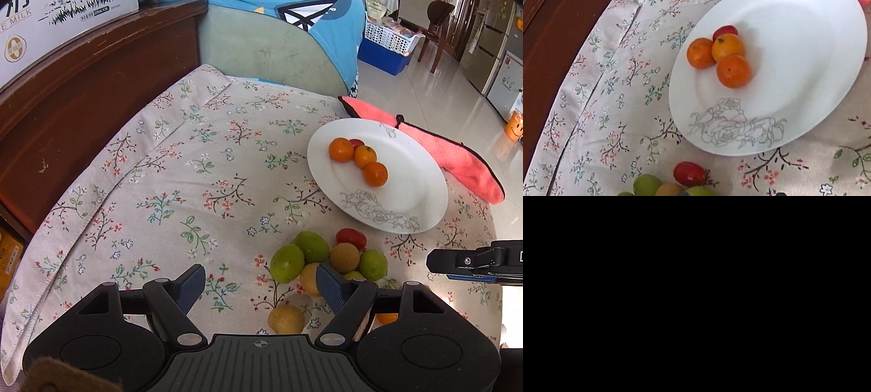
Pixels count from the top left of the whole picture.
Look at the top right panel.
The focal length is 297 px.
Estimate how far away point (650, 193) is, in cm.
24.9
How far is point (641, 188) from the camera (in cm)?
25.2
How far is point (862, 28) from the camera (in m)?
0.21
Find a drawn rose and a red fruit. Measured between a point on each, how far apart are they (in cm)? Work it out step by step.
Drawn rose: pixel (725, 126), depth ≈ 24.9 cm
Red fruit: pixel (725, 30), depth ≈ 28.5 cm
Gap across the image ≈ 9.7 cm
Depth gap = 28.5 − 24.9 = 3.6 cm
Distance = √(gap across the image² + depth gap²) = √(9.7² + 3.6²) = 10.3 cm
